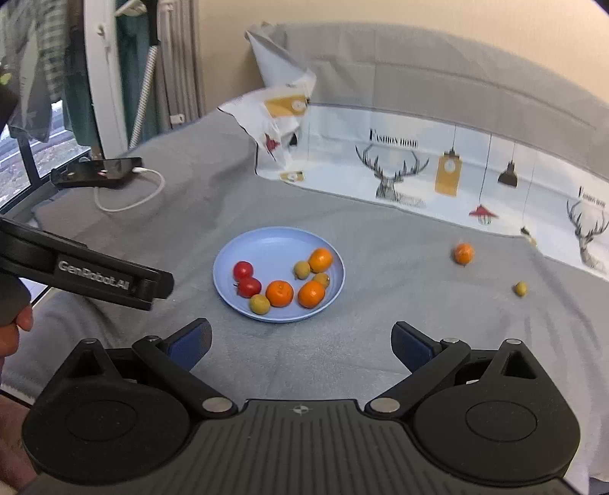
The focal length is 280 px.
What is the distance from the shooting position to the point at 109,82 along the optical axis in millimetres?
766

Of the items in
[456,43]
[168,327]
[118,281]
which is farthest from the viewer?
[456,43]

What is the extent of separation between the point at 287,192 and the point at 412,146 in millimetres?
337

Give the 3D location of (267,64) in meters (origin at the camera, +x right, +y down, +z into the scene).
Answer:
(-0.096, -0.523, 0.650)

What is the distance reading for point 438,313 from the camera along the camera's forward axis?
0.387 m

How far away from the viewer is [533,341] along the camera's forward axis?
32.6 centimetres

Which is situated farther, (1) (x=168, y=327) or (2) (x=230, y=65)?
(2) (x=230, y=65)

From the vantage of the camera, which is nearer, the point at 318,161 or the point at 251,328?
the point at 251,328

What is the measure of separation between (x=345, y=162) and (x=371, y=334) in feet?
1.668

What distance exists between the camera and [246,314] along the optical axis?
0.362 meters

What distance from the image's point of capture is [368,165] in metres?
0.711

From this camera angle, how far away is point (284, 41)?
63.0 centimetres

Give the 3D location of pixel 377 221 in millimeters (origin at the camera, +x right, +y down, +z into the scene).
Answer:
(152, -70, 566)

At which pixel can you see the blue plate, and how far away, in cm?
(266,243), 48.6 cm

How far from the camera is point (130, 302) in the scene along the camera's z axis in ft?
0.422

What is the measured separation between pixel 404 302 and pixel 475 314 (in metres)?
0.123

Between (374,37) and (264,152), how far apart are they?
418mm

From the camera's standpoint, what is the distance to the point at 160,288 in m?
0.141
